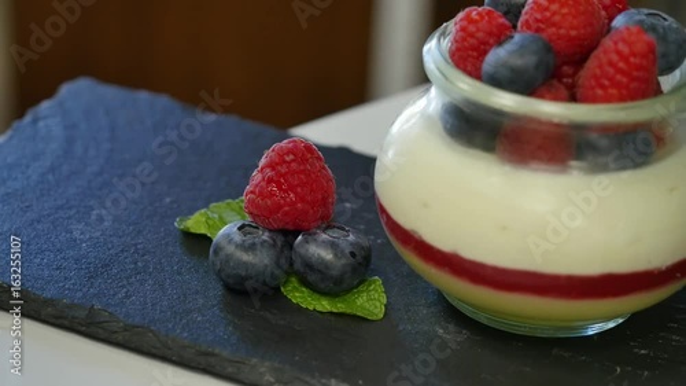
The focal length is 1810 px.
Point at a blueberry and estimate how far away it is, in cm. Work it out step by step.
Location: (332, 258)
Endpoints: (294, 261), (371, 256)
Apparent size = sqrt((371 - 294)^2 + (261 - 256)^2) = 77 px
Real size ≈ 1.7 cm
Depth = focal length * real size / apparent size = 1810 * 1.7 / 77 = 40.0 cm
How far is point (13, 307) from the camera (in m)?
0.401
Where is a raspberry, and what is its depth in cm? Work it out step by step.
Location: (291, 188)
Endpoints: (268, 228), (316, 147)
Apparent size = sqrt((316 - 268)^2 + (228 - 147)^2) = 94 px
Real size ≈ 2.1 cm
Depth = focal length * real size / apparent size = 1810 * 2.1 / 94 = 40.4 cm
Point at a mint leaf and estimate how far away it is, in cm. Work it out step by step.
Location: (342, 304)
Endpoints: (281, 291), (384, 302)
Apparent size = sqrt((384 - 281)^2 + (302 - 291)^2) = 104 px
Real size ≈ 2.3 cm
Depth = focal length * real size / apparent size = 1810 * 2.3 / 104 = 40.0 cm
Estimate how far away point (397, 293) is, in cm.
40.4
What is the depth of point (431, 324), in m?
0.392
